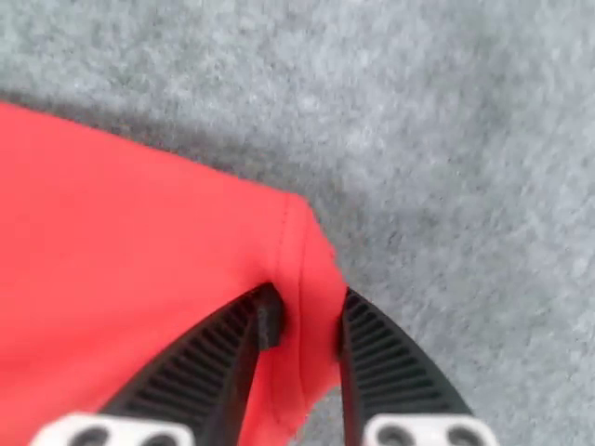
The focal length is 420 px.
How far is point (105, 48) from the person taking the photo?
0.467ft

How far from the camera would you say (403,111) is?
164 millimetres

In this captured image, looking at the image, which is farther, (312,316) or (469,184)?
(469,184)

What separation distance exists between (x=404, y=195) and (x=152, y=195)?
0.311 feet

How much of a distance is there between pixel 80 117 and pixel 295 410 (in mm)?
123

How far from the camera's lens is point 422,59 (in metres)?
0.164

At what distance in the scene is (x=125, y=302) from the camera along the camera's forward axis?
13.8cm

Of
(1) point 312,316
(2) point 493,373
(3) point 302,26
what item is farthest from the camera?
(2) point 493,373

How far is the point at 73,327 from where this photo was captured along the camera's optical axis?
0.137 meters

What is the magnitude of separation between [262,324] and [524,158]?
132mm

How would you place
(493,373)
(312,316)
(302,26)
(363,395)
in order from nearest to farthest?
(363,395) < (312,316) < (302,26) < (493,373)

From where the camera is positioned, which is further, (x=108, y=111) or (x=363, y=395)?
(x=108, y=111)

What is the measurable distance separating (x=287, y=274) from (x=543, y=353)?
134 millimetres

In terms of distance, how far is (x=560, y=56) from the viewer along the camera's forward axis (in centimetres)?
17.6

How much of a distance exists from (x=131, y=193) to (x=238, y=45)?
6.5cm

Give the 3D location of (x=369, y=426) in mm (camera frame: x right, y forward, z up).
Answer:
(11, 75, -36)

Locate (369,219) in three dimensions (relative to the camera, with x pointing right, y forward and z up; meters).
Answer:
(0.025, 0.166, 0.002)

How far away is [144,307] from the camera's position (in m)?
0.139

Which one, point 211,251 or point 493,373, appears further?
point 493,373

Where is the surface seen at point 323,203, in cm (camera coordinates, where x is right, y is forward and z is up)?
(0.7, 16.2, 0.8)

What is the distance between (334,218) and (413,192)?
34 mm

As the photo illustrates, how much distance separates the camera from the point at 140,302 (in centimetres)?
13.8

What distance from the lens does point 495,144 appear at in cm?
17.4
